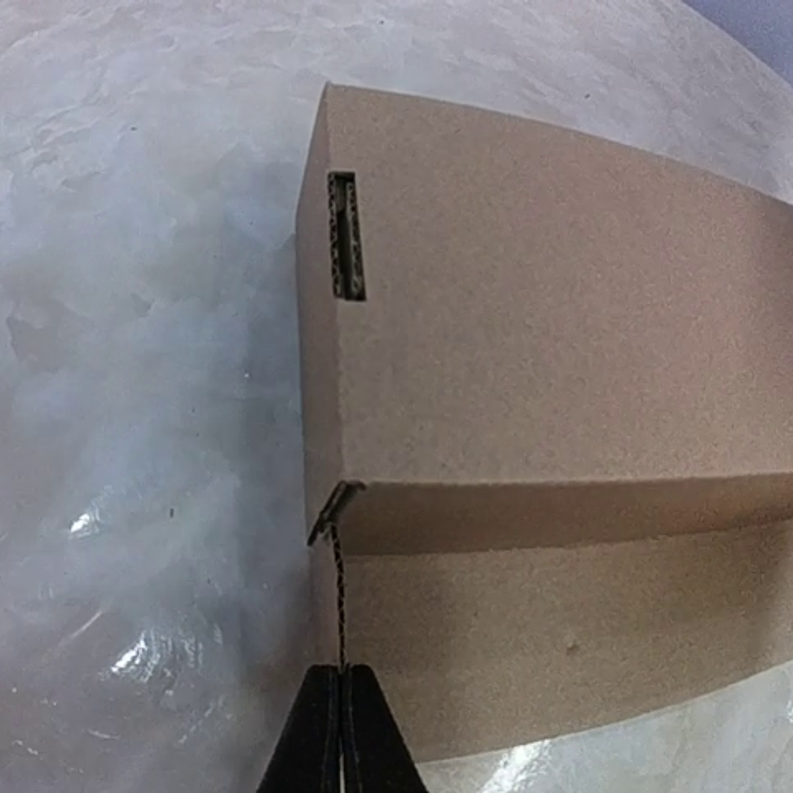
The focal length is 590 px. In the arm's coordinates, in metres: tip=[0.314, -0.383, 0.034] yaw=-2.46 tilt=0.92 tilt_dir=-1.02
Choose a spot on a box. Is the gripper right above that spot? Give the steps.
Box: pixel (580, 362)
Going straight down, the gripper lands at: (318, 682)
Offset right in the picture ≈ 0.041 m
Offset up in the picture ≈ 0.053 m
Picture right, in the arm's axes = (cos(yaw), sin(yaw)) = (cos(-2.46), sin(-2.46)) = (-0.777, -0.630)
Picture up, in the arm's axes = (-sin(yaw), cos(yaw)) = (0.630, -0.777)
Move = offset right × picture right + offset up × picture up = 0.041 × (-0.777, -0.630) + 0.053 × (0.630, -0.777) = (0.002, -0.067) m
New position = tip + move = (0.314, -0.383) + (0.002, -0.067) = (0.316, -0.450) m
Length of the move = √(0.002² + (-0.067)²) = 0.067 m
Lined up (within 0.02 m)? 0.067 ≥ 0.02, so no
